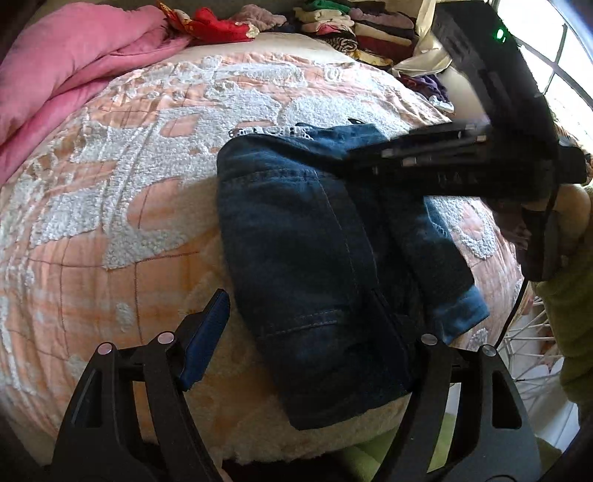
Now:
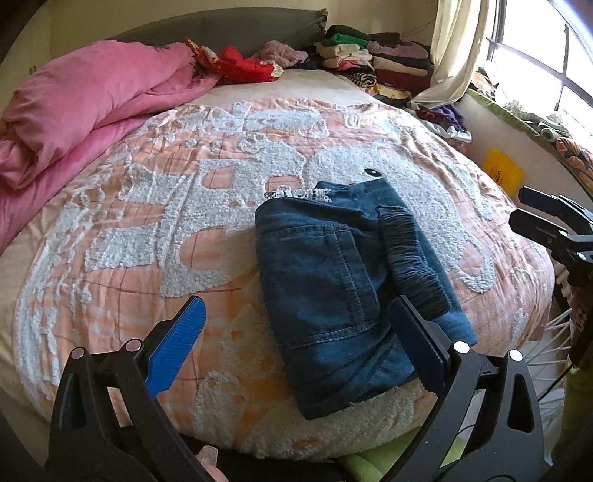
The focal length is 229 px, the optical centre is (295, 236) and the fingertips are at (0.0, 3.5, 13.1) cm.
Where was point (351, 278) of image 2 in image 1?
[344, 237]
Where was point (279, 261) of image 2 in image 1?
[245, 213]
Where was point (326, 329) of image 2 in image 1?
[314, 308]
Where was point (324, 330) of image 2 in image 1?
[312, 309]
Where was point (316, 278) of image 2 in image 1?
[296, 236]
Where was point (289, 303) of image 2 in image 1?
[263, 271]
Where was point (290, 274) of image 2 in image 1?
[261, 230]
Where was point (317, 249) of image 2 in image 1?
[296, 197]
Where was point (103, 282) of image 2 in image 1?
[46, 258]
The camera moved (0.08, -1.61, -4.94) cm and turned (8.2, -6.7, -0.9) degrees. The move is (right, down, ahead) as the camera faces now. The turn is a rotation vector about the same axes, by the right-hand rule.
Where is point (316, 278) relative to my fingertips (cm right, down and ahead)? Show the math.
In image 1: (296, 236)
Lens distortion: small
Without the rotation = (296, 236) rotated by (-8.2, 6.7, 0.9) degrees = (323, 269)
Disparity in y = 269 - 278 = -9 px, too small to triangulate
Estimated depth ≈ 16.7 cm
Right of the camera = (x - centre x) · depth / focal length = (316 - 295) · 16.7 / 229 = 1.5 cm
Down from the camera = (y - centre y) · depth / focal length = (278 - 236) · 16.7 / 229 = 3.1 cm
From the fingertips = (right, down, depth) - fingertips = (1.5, 3.1, 16.7) - (0.0, 3.5, 13.1) = (1.5, -0.4, 3.6) cm
Between the fingers? no
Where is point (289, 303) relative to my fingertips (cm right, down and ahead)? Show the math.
In image 1: (263, 271)
Lens distortion: small
Without the rotation = (263, 271) rotated by (-8.2, 6.7, 0.9) degrees = (289, 305)
Disparity in y = 305 - 303 = 2 px, too small to triangulate
Estimated depth ≈ 16.0 cm
Right of the camera = (x - centre x) · depth / focal length = (289 - 295) · 16.0 / 229 = -0.4 cm
Down from the camera = (y - centre y) · depth / focal length = (303 - 236) · 16.0 / 229 = 4.7 cm
From the fingertips = (right, down, depth) - fingertips = (-0.4, 4.7, 16.0) - (0.0, 3.5, 13.1) = (-0.4, 1.2, 2.9) cm
Between the fingers? no
